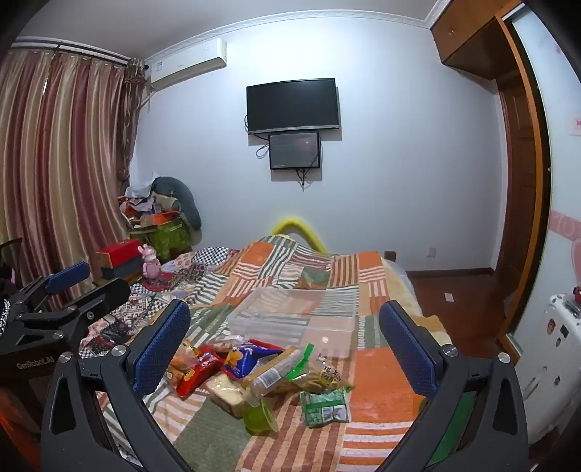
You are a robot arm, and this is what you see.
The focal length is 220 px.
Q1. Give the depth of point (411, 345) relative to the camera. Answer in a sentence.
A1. It's 0.08 meters away.

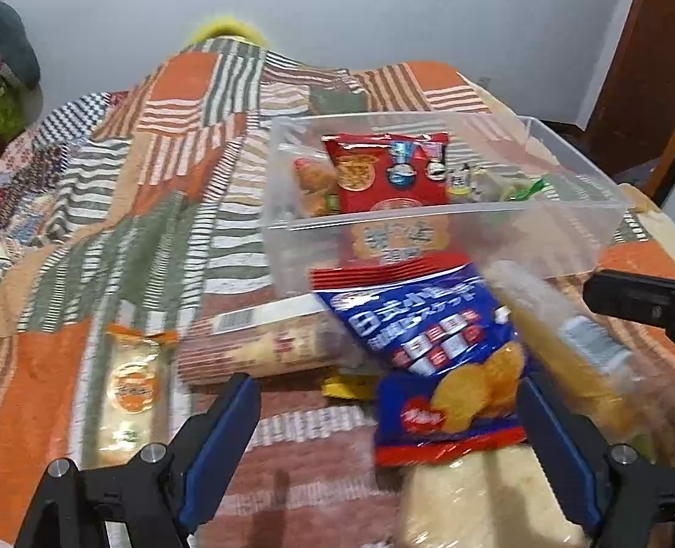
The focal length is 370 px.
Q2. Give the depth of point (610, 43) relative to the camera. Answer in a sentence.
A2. It's 1.46 meters away.

